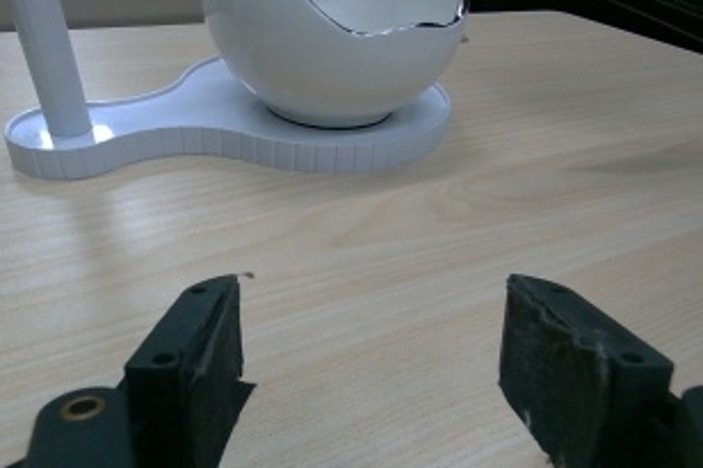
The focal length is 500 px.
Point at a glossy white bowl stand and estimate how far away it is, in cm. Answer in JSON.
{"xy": [71, 140], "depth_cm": 23.6}
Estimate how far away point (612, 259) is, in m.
0.22
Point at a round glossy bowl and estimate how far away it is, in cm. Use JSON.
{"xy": [334, 60], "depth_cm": 22.2}
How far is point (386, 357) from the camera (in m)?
0.17
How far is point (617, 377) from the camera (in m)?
0.07
